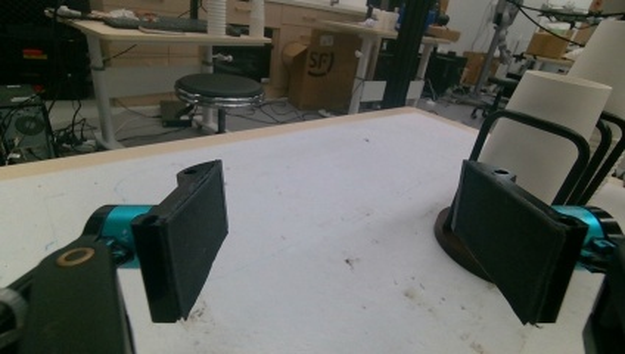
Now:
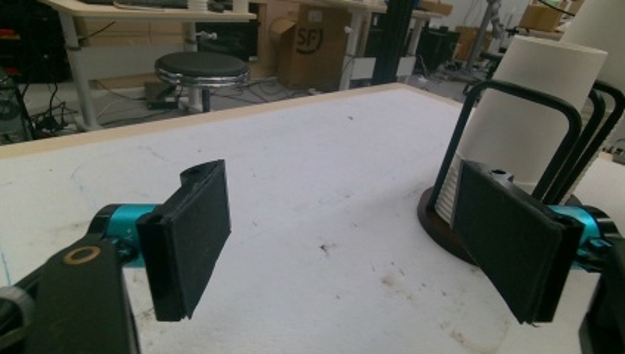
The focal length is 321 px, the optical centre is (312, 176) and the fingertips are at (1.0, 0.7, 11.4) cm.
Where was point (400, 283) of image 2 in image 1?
[421, 297]
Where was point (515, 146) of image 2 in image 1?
[528, 171]
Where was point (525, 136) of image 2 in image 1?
[537, 162]
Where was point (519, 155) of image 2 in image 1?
[532, 179]
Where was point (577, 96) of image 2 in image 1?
[584, 126]
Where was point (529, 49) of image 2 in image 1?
[540, 83]
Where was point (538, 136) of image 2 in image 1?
[550, 162]
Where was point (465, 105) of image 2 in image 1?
[480, 132]
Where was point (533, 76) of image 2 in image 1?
[543, 107]
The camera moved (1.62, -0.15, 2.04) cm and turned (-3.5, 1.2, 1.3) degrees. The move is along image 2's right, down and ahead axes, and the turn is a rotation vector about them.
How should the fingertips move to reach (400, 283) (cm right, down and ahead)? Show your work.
Match in image 1: (421, 297)
Lens distortion: small
Without the rotation = (421, 297) rotated by (3.5, -1.2, -1.3) degrees = (414, 272)
Disparity in x = 414 - 400 = 14 px
Pixels from centre = 414 - 312 = 102 px
Depth = (focal length * move right - pixels from centre * move ahead) / disparity = (321 * 1.62 - 102 * 2.04) / 14 = (520.02 - 208.08) / 14 = 311.94 / 14 = 22.3 cm
Right of the camera = (x - centre x) * depth / focal length = (400 - 312) * 22.3 / 321 = 6.1 cm
Down from the camera = (y - centre y) * depth / focal length = (283 - 176) * 22.3 / 321 = 7.4 cm
Offset = (right, down, depth) - fingertips = (6.1, 7.4, 22.3) - (1.0, 0.7, 11.4) = (5.1, 6.7, 10.9) cm
Between the fingers? no
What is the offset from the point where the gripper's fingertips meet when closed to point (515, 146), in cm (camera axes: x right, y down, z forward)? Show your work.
Match in image 1: (528, 171)
Lens distortion: small
Without the rotation = (528, 171) rotated by (3.5, -1.2, -1.3) degrees = (519, 147)
Disparity in x = 519 - 515 = 4 px, too small to triangulate
Depth by eye: about 21.9 cm
Right of the camera = (x - centre x) * depth / focal length = (515 - 312) * 21.9 / 321 = 13.8 cm
Down from the camera = (y - centre y) * depth / focal length = (146 - 176) * 21.9 / 321 = -2.0 cm
Offset = (right, down, depth) - fingertips = (13.8, -2.0, 21.9) - (1.0, 0.7, 11.4) = (12.8, -2.7, 10.5) cm
Between the fingers? no
